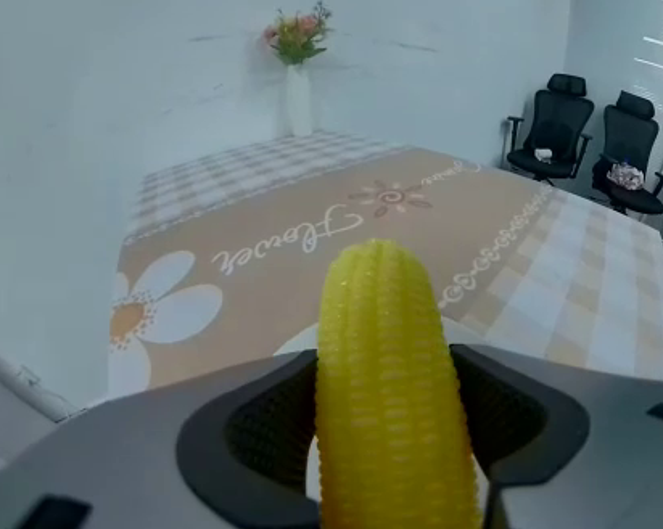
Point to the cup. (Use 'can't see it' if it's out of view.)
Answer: can't see it
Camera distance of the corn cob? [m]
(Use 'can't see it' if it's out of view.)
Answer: Estimated at 0.085 m.
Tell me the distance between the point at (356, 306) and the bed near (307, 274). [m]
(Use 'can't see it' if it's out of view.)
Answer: can't see it
